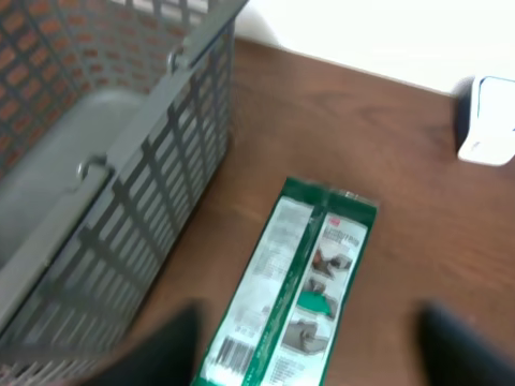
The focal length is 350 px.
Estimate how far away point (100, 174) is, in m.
0.188
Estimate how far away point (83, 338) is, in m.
0.269
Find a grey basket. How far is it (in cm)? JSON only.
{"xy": [52, 52], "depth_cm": 44.0}
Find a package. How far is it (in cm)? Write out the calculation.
Location: (274, 339)
Edge pixels: (242, 276), (339, 317)
Span in pixels = √((339 − 242)² + (317 − 276)²) = 105 px
Physical span ≈ 13.0 cm
Distance = focal length × physical span ÷ span in pixels = 350 × 13.0 ÷ 105 = 43.3 cm
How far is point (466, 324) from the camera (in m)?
0.451
